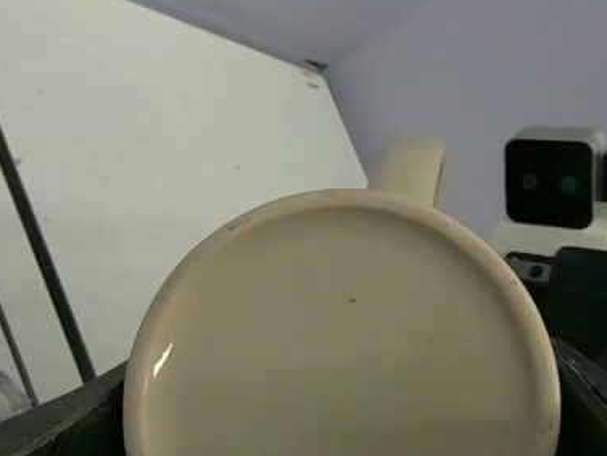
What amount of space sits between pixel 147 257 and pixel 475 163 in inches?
20.84

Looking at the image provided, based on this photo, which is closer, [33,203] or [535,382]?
[535,382]

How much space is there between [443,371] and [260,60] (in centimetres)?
78.6

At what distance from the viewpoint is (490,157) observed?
87.8cm

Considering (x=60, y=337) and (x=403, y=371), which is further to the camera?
(x=60, y=337)

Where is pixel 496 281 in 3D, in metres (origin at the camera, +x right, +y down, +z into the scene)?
(0.032, 0.009, 0.102)

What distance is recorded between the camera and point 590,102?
2.628 ft

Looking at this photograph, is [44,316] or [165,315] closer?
[165,315]

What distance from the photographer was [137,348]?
10.8cm

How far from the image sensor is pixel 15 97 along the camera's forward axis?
20.27 inches

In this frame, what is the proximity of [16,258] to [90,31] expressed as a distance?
0.27 metres

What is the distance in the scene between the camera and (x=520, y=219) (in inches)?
11.23

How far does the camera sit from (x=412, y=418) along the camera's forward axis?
101 millimetres

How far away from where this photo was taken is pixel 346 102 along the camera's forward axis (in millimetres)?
1017

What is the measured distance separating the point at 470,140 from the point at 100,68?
51.3 cm

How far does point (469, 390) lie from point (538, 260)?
184 millimetres

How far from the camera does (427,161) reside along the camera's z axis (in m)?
0.13

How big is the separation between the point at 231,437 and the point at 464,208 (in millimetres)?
832

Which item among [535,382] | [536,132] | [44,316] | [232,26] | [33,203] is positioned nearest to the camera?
[535,382]

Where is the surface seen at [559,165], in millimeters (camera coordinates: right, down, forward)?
(113, -28, 267)

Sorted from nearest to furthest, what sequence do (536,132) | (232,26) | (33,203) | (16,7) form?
(536,132) → (33,203) → (16,7) → (232,26)

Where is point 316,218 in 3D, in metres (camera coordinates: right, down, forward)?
(0.002, -0.002, 0.108)

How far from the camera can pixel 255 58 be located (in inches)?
32.83
